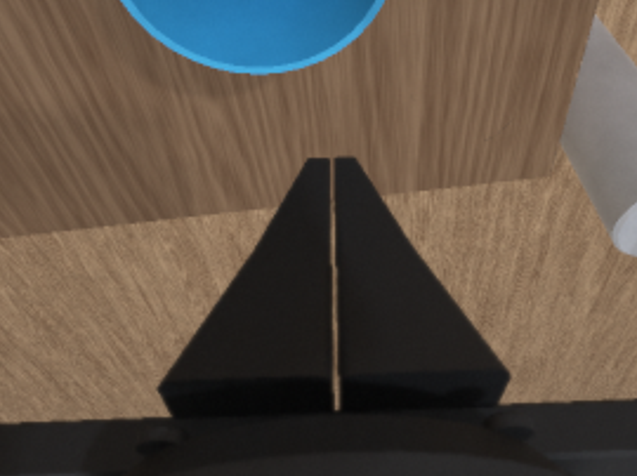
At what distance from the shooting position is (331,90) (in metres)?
0.31

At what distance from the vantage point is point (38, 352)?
7.954ft

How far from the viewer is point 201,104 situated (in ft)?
1.04

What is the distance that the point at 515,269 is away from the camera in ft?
7.16

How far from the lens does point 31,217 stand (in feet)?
1.27

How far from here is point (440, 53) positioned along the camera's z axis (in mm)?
294
